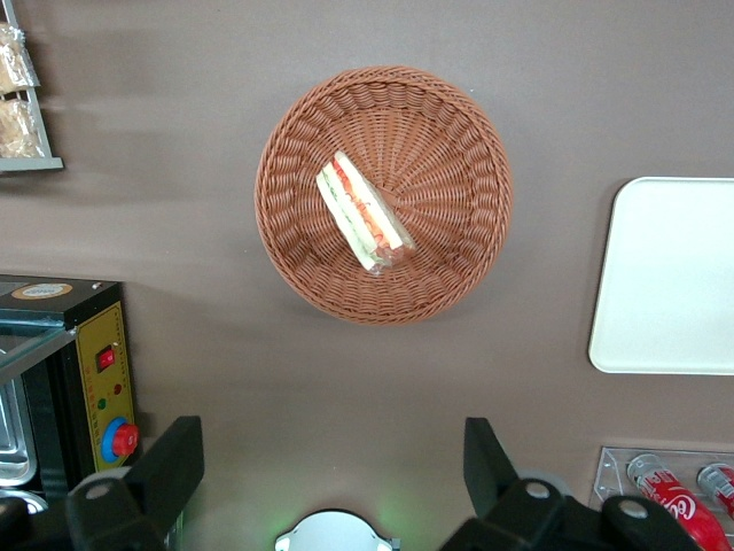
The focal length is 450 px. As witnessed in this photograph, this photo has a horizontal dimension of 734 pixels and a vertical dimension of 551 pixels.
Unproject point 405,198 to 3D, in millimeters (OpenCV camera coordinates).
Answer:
(43, -102, 543)

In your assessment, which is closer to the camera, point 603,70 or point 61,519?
point 61,519

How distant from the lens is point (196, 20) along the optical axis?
506mm

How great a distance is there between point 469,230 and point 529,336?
0.180 meters

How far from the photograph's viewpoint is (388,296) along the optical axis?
56.8cm

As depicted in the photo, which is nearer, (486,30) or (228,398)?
(486,30)

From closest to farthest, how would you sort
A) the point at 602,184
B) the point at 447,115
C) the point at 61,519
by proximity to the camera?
the point at 61,519, the point at 447,115, the point at 602,184

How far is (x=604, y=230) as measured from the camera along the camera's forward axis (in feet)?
1.854

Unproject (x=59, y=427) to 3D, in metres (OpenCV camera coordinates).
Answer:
(-0.360, 0.169, 0.511)

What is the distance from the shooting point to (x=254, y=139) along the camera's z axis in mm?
543

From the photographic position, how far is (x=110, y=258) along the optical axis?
0.592 meters

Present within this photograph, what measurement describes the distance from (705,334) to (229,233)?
654mm

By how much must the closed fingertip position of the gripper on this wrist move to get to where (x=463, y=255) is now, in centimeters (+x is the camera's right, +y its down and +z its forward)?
(12.8, -8.5, 38.5)

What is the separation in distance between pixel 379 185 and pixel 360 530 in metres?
0.515

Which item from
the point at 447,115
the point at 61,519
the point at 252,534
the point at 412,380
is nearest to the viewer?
the point at 61,519

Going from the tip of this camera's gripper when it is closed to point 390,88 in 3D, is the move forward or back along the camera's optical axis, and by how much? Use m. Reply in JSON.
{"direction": "forward", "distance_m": 0.319}

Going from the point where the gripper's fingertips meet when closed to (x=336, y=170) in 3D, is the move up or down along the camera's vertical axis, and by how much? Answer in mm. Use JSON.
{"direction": "up", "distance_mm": 178}

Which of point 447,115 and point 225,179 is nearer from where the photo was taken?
point 447,115

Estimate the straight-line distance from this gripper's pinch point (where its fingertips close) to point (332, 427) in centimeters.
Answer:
52.6

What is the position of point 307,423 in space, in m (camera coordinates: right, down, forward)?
(-0.092, 0.210, 0.660)

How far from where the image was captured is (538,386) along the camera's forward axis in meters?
0.633

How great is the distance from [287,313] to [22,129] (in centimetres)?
38.3

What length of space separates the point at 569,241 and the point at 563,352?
0.158 meters

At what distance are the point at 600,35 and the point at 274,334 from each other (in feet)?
1.776

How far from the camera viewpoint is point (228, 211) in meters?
0.570

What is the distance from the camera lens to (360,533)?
67.2cm

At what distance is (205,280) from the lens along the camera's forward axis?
1.962 ft
